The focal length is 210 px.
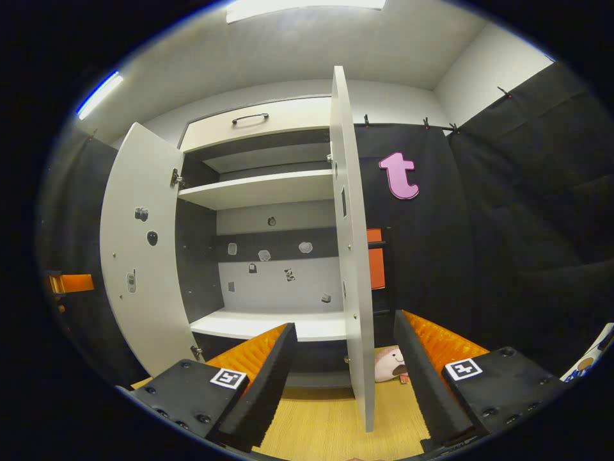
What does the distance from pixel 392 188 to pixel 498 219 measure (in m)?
0.60

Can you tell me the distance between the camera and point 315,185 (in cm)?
59.6

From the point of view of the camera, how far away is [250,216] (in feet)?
2.75

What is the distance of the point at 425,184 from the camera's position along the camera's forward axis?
93.6 cm

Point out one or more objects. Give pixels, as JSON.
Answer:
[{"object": "square marker", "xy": [464, 368]}]

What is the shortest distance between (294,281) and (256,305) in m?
0.21

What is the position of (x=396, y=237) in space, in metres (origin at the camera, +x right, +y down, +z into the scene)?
(0.436, 0.036, 0.930)

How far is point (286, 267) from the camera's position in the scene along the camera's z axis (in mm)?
819

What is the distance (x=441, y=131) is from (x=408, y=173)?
0.49 meters

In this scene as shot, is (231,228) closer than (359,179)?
No

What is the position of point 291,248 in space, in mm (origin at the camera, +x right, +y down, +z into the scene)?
(-64, 83, 823)

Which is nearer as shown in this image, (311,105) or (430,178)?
(311,105)

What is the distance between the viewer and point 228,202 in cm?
73.0

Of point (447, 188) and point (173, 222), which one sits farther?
point (447, 188)

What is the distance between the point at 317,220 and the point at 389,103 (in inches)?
66.61

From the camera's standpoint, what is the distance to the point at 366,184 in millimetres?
984

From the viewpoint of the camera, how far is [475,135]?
2.507 feet

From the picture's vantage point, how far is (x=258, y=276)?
821mm
